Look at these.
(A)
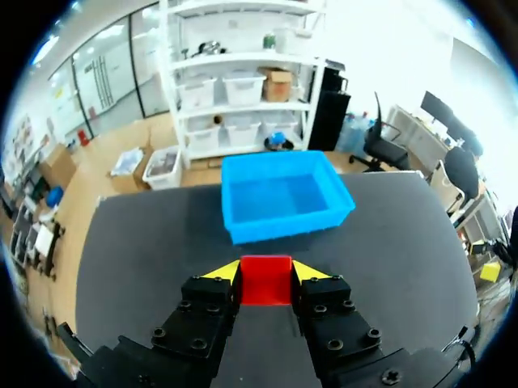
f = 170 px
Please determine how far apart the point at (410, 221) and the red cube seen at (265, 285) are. 47.6 centimetres
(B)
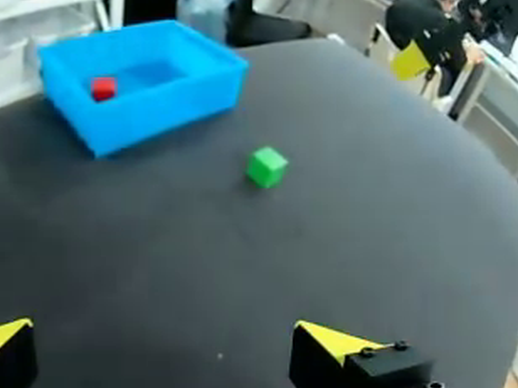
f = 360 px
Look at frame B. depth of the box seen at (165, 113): 39.7 centimetres
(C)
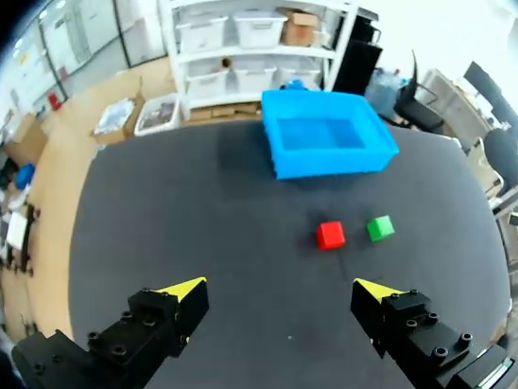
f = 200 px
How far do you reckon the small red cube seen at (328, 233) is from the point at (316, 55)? 134.3 centimetres
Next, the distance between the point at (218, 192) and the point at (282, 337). 23.5 centimetres
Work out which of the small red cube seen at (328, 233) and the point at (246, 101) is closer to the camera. The small red cube seen at (328, 233)
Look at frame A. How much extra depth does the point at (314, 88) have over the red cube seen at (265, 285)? 99.5 centimetres
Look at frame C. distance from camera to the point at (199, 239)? 27.4 centimetres
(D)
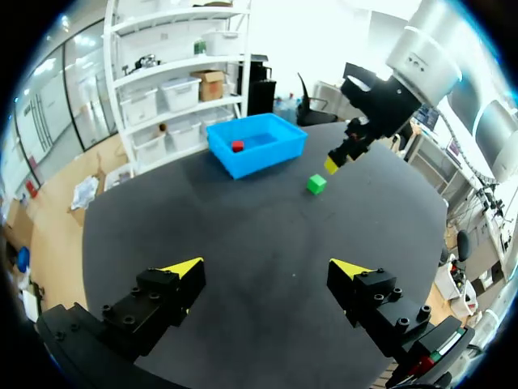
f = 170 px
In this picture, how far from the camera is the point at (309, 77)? 205.7 centimetres
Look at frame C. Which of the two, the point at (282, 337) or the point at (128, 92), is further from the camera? The point at (128, 92)
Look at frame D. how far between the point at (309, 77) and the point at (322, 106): 59.3 centimetres
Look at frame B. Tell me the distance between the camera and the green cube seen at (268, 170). 38.7 centimetres
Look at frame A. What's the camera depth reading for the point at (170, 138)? 184.0 centimetres
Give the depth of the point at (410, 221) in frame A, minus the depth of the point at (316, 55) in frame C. -73.7 centimetres
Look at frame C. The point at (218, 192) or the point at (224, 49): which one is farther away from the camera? The point at (224, 49)
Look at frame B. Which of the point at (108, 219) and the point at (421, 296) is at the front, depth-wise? The point at (108, 219)
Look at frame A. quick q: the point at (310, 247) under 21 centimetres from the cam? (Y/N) N
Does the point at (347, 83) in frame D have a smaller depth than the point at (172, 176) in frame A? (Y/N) Y
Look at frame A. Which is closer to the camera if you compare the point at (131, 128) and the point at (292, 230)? The point at (292, 230)
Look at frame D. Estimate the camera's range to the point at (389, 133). 16.9 centimetres
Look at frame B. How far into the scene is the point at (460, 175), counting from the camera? 59.8 centimetres
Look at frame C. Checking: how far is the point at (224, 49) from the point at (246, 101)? 53.6 centimetres
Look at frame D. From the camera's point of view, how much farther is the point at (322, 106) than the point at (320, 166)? 202.6 centimetres
